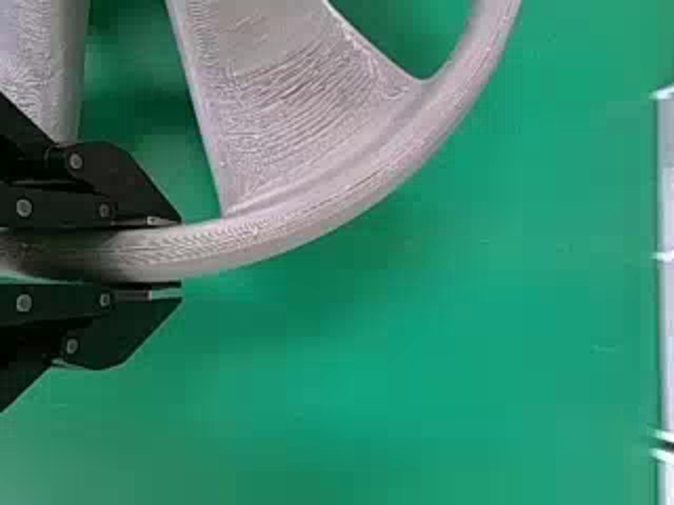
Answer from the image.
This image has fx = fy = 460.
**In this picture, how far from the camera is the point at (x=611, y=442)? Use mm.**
343 mm

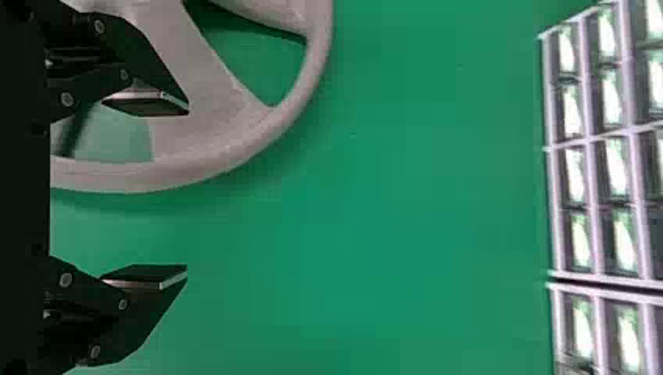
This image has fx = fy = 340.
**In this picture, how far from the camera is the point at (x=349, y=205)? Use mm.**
309 mm

